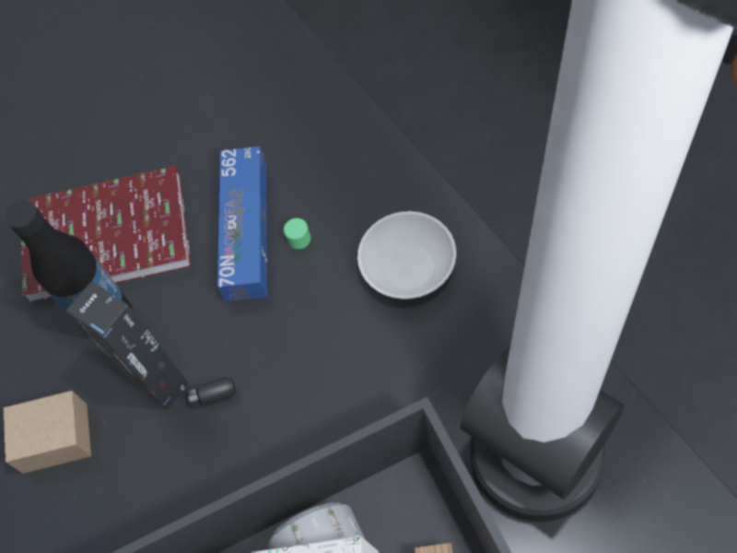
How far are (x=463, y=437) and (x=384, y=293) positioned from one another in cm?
17.3

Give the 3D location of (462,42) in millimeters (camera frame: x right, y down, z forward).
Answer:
(210, -518, 2150)

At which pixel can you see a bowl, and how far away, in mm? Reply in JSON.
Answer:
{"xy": [406, 255], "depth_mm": 1090}

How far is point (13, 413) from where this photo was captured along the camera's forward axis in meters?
1.012

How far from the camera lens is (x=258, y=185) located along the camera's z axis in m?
1.115

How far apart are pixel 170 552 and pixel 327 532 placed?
150 millimetres

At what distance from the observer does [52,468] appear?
1025 mm

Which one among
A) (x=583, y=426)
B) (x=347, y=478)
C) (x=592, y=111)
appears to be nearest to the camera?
(x=592, y=111)

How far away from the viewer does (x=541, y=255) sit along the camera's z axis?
61.6 centimetres

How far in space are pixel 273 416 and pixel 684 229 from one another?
1.140 metres

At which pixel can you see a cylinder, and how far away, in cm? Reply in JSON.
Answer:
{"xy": [297, 233], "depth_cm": 109.3}

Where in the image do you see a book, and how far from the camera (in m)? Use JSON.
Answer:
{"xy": [120, 226], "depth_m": 1.134}

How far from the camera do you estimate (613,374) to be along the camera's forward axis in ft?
3.292

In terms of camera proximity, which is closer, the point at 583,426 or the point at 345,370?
the point at 583,426

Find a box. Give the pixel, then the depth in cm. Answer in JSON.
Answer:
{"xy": [46, 432], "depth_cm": 99.8}

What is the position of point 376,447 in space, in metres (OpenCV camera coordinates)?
(0.007, 0.161, 0.915)

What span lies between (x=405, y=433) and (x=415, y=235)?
26.2 centimetres

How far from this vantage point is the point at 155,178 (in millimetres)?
1160

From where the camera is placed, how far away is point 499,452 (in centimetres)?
85.1

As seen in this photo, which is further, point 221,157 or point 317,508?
point 221,157

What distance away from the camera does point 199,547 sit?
92.2 centimetres
